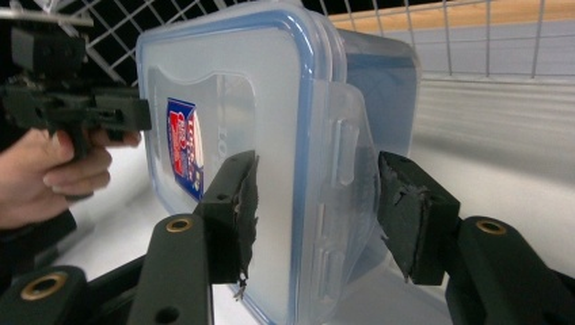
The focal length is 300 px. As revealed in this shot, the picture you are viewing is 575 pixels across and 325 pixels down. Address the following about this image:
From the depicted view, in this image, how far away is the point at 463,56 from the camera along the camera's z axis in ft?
0.815

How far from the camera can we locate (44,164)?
0.849ft

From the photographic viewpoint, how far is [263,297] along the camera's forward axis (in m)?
0.107

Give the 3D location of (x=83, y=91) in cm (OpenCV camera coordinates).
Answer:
(-17.9, -6.2, 25.8)

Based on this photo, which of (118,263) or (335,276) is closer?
(335,276)

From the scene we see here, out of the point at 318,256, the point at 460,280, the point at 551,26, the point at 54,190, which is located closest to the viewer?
the point at 460,280

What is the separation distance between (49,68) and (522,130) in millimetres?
356

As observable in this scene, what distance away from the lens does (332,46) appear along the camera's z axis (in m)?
0.077

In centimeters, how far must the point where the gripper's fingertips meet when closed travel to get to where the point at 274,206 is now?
2.4

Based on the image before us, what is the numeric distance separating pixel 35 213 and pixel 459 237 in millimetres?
370

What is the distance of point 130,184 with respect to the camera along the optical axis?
1.241 feet

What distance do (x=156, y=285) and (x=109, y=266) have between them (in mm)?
289

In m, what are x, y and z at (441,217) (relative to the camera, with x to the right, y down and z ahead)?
(0.037, 0.013, 0.071)

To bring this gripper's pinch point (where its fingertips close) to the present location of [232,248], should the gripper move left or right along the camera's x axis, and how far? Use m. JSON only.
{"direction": "left", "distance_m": 0.022}

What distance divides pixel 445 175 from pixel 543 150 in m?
0.049

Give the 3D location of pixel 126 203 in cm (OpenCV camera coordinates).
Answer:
(-19.2, 5.0, 35.2)

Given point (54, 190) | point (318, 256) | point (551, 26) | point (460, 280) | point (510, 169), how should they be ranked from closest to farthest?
point (460, 280)
point (318, 256)
point (510, 169)
point (551, 26)
point (54, 190)

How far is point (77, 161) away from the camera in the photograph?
272 millimetres

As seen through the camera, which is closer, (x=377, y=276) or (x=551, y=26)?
(x=377, y=276)

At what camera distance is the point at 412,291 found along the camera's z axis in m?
0.153

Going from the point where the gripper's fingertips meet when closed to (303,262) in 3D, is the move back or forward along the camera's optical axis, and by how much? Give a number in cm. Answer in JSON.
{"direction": "back", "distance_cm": 2.4}

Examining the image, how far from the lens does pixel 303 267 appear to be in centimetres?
8.8

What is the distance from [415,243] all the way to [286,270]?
39 millimetres

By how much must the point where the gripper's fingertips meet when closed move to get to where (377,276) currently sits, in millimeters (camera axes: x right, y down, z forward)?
(42, 58, 53)

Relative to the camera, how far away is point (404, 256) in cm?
7.9

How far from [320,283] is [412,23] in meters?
0.331

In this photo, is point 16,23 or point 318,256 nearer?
point 318,256
